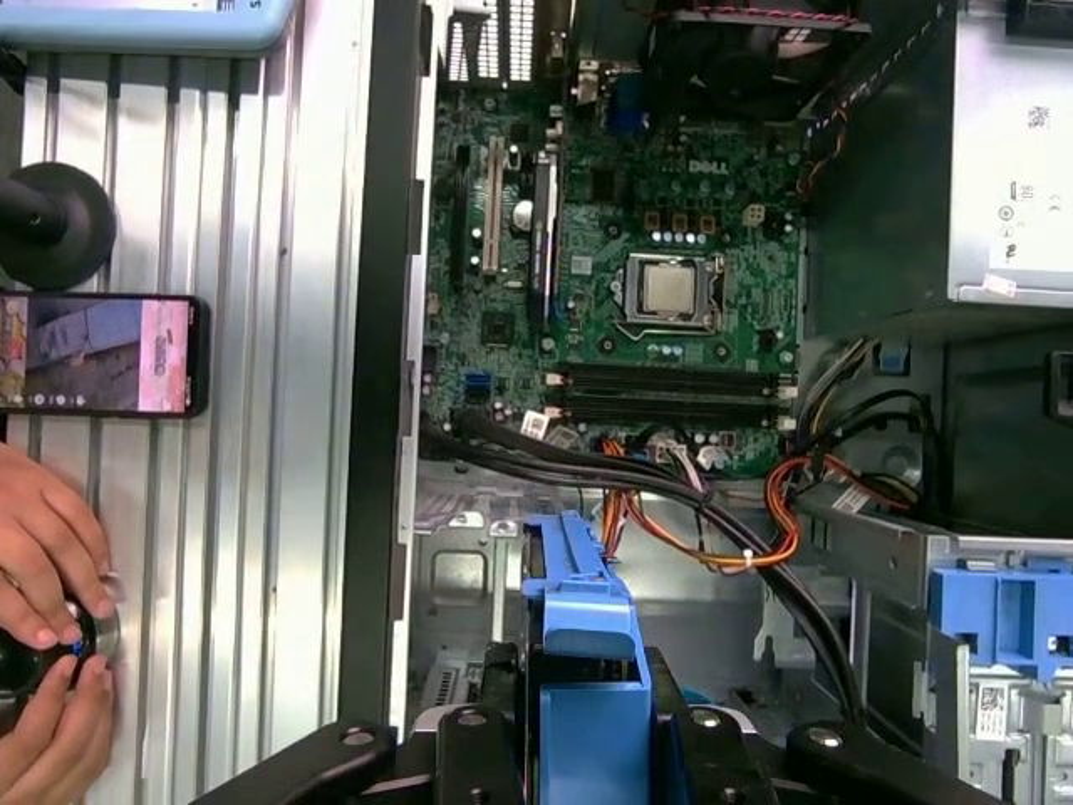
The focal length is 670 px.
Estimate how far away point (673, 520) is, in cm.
44.5
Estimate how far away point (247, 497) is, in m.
0.438
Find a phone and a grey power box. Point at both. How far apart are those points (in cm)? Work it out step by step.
Phone: pixel (79, 353), depth ≈ 42.2 cm
Grey power box: pixel (944, 200), depth ≈ 29.9 cm
Gap across the image ≈ 48.4 cm
Depth gap = 42.2 − 29.9 = 12.3 cm
Straight-line distance = √(gap across the image² + depth gap²) = √(48.4² + 12.3²) = 49.9 cm
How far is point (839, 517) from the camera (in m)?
0.359
